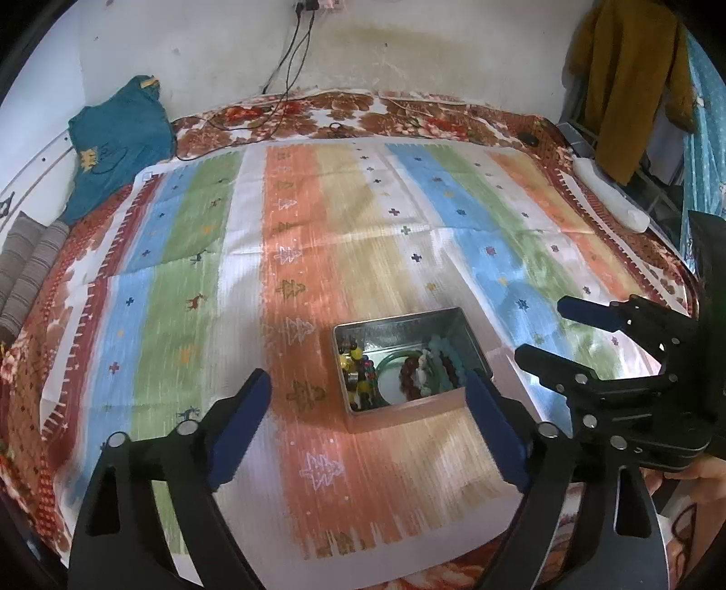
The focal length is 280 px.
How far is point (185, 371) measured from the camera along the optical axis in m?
0.269

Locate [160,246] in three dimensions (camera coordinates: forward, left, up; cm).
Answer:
(39.0, 37.0, 9.5)

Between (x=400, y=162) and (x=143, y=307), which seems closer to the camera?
(x=143, y=307)

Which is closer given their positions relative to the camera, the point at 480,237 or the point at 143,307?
the point at 143,307

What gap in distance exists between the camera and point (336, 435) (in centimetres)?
25.6

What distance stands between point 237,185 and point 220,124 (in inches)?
17.70

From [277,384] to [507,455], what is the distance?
25.5cm

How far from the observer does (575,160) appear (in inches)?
31.40

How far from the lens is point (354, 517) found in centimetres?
19.7

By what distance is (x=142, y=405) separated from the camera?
232 millimetres

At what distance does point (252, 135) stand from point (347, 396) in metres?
0.789

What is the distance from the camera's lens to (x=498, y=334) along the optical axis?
12.98 inches

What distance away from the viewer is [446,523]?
19.0 cm

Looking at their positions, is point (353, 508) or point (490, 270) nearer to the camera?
point (353, 508)

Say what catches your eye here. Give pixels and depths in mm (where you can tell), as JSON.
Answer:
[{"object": "teal garment", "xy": [118, 141]}, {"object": "striped cloth", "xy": [318, 254], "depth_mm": 408}, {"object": "mustard garment", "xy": [631, 82]}, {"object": "green bangle", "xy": [390, 358]}, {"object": "silver metal tin", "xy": [472, 338], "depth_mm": 273}, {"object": "floral blanket", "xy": [345, 114], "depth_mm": 758}]

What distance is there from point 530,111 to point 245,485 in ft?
5.067

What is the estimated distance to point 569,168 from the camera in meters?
0.812

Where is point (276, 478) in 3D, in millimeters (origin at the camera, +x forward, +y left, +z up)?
(215, 87, -170)
